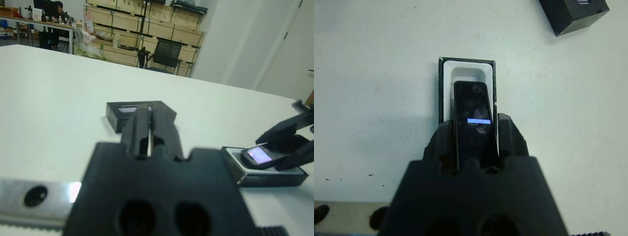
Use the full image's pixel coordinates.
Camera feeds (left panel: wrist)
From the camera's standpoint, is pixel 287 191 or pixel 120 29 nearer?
pixel 287 191

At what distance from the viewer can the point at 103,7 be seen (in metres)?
2.450

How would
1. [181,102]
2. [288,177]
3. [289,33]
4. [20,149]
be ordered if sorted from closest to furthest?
[20,149] → [288,177] → [181,102] → [289,33]

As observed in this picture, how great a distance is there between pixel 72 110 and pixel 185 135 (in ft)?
0.636

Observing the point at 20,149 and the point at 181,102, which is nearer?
the point at 20,149

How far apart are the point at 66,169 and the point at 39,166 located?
0.082ft

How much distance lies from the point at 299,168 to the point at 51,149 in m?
0.314

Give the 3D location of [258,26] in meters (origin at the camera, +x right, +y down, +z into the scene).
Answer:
(1.683, -1.415, 2.174)

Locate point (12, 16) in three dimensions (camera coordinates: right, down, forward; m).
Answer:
(-2.262, -1.695, 2.281)

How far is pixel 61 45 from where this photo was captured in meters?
2.915

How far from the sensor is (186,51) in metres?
2.507

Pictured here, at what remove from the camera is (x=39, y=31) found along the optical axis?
9.517 ft

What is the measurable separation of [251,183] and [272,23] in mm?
3045

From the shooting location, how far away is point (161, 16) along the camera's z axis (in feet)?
8.156

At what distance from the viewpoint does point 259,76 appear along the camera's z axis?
8.029 feet

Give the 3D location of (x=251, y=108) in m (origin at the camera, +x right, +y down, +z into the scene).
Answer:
(0.332, -0.032, 0.463)

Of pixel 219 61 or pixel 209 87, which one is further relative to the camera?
pixel 219 61

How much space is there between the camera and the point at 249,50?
231.7 cm

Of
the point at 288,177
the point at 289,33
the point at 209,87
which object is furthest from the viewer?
the point at 289,33

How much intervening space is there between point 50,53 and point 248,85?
2.922 m

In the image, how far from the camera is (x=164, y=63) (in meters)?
2.358

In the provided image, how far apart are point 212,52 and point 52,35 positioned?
9.803 feet

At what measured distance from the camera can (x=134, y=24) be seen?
2.508 m
